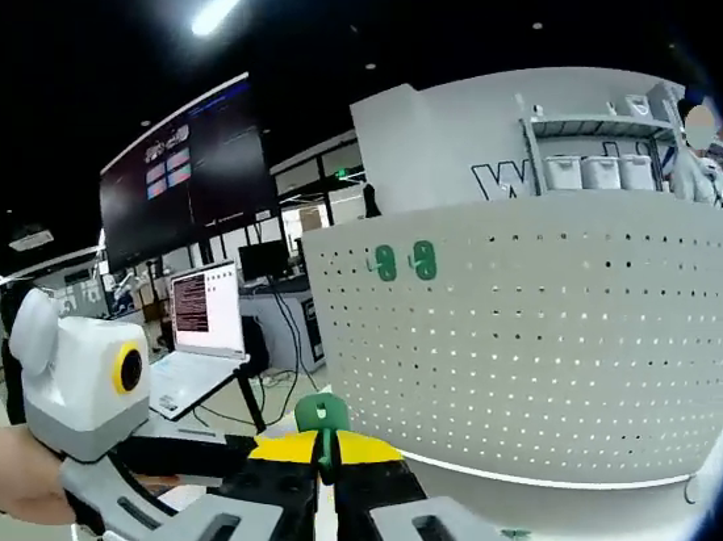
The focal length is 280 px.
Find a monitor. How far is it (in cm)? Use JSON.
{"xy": [263, 260], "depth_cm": 282.3}
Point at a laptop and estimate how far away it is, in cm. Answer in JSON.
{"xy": [205, 359], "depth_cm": 69.9}
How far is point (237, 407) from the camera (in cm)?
204.7
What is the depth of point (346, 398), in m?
0.455
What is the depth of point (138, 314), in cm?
370.5
